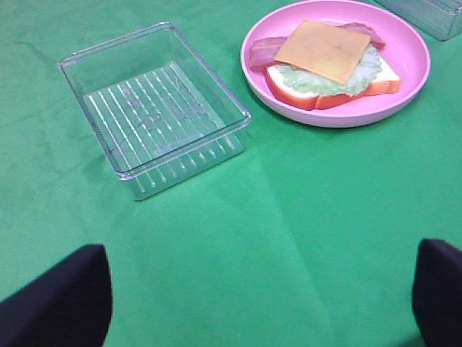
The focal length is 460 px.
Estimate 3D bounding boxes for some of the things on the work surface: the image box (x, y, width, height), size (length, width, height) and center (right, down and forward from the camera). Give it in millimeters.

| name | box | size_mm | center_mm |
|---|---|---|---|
| clear plastic container | [60, 22, 191, 178] | [192, 131, 50] | [-79, -73, 486] |

